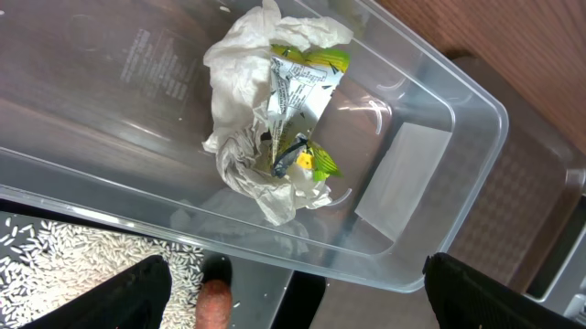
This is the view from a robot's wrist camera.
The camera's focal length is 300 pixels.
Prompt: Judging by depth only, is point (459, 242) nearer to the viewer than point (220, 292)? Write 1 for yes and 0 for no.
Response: 0

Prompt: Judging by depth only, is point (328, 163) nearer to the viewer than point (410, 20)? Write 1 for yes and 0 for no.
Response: 1

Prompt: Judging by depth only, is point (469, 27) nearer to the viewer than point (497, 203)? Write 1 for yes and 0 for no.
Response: 1

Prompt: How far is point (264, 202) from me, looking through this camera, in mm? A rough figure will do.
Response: 182 millimetres

